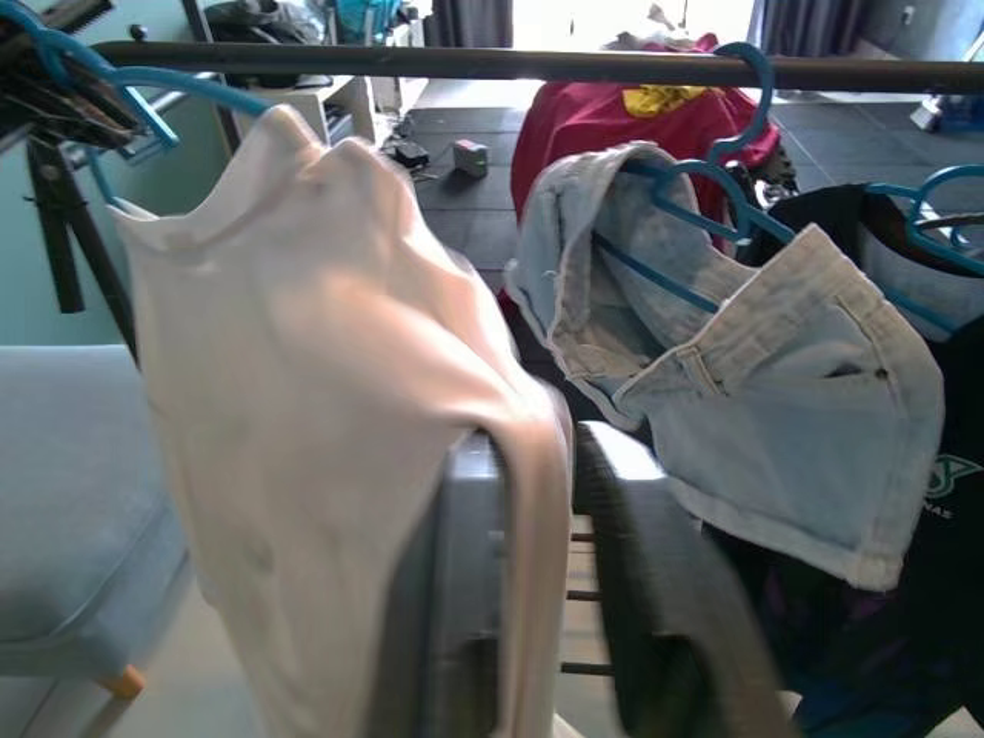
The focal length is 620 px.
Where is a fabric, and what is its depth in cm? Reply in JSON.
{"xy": [787, 392], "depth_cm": 33.8}
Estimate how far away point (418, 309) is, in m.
0.140
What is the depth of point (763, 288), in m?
0.321
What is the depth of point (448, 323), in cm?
13.7
